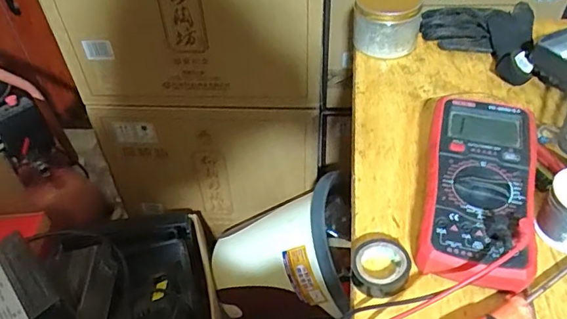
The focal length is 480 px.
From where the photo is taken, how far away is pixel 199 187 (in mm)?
895

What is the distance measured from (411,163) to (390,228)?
0.273ft

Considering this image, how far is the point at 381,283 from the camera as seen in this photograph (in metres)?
0.371

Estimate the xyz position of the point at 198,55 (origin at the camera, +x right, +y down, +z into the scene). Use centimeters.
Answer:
(-12.3, -15.0, 68.7)

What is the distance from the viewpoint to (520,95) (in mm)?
546

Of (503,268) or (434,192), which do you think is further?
(434,192)

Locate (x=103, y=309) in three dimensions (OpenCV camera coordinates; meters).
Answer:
(-0.281, 0.234, 0.743)

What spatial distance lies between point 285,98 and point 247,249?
27.4 centimetres

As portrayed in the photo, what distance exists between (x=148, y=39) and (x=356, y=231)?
425mm

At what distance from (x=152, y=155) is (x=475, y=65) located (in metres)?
0.544

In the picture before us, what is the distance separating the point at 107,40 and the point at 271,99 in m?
0.251

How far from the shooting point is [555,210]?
0.400 meters

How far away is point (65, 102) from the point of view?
123.6 cm

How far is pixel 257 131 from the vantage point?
0.785 metres

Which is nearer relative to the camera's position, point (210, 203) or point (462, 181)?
point (462, 181)

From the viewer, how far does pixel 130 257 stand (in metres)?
0.777

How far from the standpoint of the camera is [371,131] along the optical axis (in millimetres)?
519

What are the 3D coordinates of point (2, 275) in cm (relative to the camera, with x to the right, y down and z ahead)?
(-37.1, 15.3, 62.9)

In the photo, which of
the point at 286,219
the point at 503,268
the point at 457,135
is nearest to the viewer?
the point at 503,268

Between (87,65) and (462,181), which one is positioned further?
(87,65)

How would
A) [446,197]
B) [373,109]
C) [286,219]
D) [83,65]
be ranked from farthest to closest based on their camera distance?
[286,219] > [83,65] > [373,109] > [446,197]

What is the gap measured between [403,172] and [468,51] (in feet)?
0.750

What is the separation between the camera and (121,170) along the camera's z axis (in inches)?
34.38
